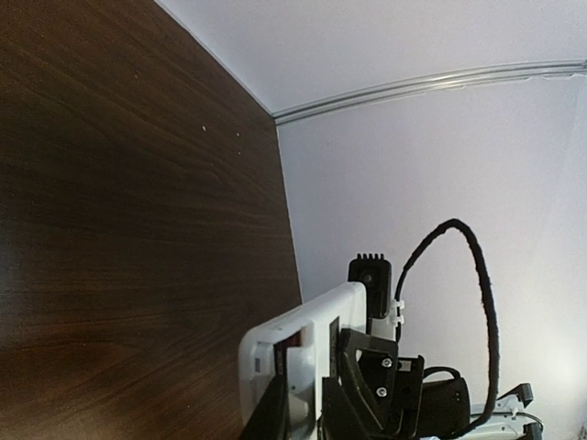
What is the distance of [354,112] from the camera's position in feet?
2.468

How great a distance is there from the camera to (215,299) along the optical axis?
368mm

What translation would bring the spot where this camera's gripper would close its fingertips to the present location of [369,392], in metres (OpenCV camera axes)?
(0.038, 0.041, 0.065)

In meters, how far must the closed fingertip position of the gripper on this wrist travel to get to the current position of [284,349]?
0.015

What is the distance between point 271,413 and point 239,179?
1.500ft

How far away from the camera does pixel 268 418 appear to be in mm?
67

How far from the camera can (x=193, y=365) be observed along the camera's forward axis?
29.6cm

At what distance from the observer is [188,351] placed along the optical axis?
294mm

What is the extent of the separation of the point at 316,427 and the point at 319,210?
2.187ft

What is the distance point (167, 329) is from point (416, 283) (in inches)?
22.25

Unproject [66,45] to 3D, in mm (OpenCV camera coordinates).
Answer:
(-208, -162, 185)

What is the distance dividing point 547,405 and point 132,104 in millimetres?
1035

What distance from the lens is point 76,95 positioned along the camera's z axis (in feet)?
0.659

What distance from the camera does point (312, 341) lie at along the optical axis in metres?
0.111

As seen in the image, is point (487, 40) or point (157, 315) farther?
point (487, 40)

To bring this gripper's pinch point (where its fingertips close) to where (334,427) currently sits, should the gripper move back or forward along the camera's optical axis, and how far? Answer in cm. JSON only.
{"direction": "back", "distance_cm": 2.9}

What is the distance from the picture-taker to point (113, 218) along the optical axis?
0.235 meters

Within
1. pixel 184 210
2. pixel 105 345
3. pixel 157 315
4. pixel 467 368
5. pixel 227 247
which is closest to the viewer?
pixel 105 345

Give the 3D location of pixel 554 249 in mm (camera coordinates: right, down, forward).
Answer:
(618, 50, 582)

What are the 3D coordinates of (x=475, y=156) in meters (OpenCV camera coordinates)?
(0.424, -0.178, 0.659)

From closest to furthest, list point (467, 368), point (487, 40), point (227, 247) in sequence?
point (227, 247) → point (487, 40) → point (467, 368)

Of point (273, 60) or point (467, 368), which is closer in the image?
point (273, 60)

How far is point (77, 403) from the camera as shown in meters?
0.157

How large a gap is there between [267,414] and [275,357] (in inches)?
1.12

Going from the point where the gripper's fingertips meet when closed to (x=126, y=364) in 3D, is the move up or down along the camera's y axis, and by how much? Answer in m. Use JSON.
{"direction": "down", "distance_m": 0.060}

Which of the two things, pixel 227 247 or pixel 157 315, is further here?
pixel 227 247

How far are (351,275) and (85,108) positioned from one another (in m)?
0.275
